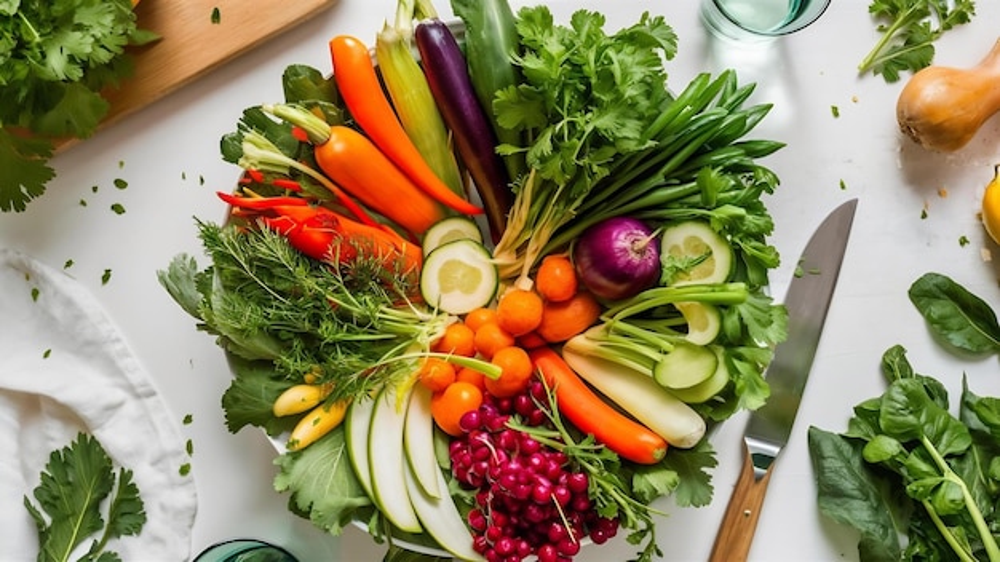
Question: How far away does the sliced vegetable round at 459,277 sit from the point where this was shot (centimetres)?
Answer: Roughly 97.3 centimetres

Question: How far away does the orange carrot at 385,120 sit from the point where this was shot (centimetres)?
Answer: Roughly 97.3 centimetres

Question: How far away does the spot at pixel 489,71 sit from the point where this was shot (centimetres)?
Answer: Roughly 95.4 centimetres

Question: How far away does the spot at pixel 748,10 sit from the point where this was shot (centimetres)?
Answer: Roughly 106.4 centimetres

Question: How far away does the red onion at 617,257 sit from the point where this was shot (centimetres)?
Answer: Roughly 92.9 centimetres

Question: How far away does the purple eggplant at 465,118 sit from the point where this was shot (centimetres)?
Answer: Roughly 97.2 centimetres

